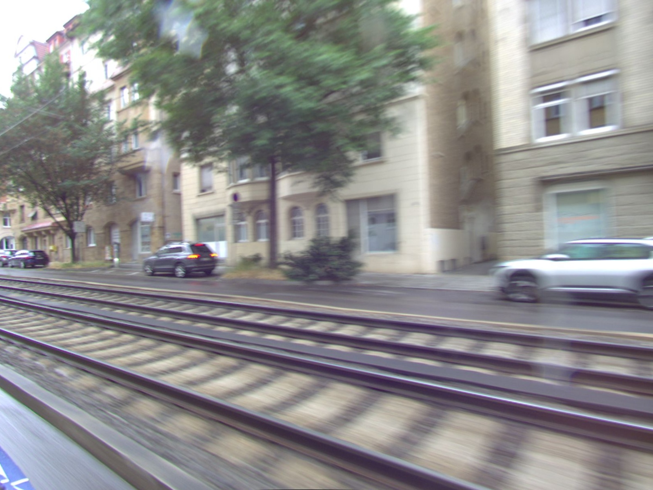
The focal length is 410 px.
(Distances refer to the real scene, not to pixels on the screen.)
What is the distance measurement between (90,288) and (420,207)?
1296 cm

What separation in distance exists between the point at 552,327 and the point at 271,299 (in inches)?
280

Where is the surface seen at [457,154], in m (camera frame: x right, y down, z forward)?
(6.59, -4.47, 20.85)

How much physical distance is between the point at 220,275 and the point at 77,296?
728 centimetres

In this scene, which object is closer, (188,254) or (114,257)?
(188,254)

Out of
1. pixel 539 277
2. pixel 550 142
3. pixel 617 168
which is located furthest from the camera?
pixel 550 142

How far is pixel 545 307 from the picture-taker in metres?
10.0

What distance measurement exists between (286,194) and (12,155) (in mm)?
17260

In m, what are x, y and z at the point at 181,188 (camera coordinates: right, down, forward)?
(-10.77, -4.05, 29.77)

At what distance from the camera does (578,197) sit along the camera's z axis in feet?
47.3

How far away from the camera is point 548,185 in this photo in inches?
565

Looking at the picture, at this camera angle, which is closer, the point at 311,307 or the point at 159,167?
the point at 311,307

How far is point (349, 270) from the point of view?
48.9 ft

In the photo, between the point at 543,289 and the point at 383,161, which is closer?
the point at 543,289

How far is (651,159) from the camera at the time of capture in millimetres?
12767

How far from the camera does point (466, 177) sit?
22710 millimetres

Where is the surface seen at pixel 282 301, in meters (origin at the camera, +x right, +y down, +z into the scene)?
(-1.12, 1.38, 10.30)

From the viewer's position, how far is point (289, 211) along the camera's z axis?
838 inches

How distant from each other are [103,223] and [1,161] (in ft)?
32.3

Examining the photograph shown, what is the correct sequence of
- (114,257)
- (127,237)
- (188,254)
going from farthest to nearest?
(127,237) > (114,257) > (188,254)

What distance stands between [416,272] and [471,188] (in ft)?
26.5

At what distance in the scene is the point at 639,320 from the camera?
25.3ft

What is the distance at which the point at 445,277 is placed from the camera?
15.9 meters
